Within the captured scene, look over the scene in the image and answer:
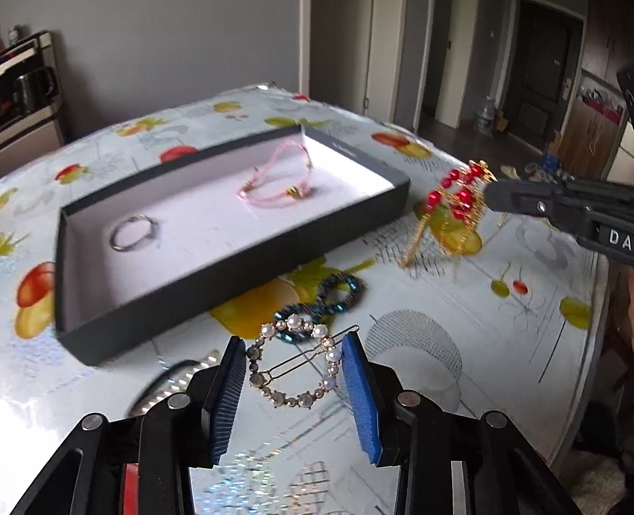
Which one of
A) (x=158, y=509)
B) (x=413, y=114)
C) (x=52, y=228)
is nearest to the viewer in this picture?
(x=158, y=509)

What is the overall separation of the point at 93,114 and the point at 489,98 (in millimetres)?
3836

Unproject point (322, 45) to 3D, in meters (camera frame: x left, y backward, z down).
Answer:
(-0.068, -1.803, -1.551)

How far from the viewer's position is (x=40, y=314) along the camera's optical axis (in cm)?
17.4

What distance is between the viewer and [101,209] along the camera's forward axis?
246 mm

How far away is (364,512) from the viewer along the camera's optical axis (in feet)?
0.358

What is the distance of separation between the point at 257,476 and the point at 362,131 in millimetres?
469

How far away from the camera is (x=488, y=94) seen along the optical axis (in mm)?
2946

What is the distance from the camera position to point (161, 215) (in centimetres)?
26.6

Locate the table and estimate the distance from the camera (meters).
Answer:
(467, 338), 0.189 meters

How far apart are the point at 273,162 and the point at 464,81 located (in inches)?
128.06

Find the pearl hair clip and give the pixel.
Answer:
[296, 366]

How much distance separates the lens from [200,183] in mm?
307

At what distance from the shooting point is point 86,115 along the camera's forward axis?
0.956m

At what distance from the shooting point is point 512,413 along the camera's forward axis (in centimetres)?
14.6

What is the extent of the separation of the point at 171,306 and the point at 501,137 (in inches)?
158.69

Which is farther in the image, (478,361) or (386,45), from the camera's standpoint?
(386,45)

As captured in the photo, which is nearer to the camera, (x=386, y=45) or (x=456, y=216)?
(x=456, y=216)

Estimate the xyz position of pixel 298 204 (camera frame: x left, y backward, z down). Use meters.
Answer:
(0.017, -0.285, -0.050)
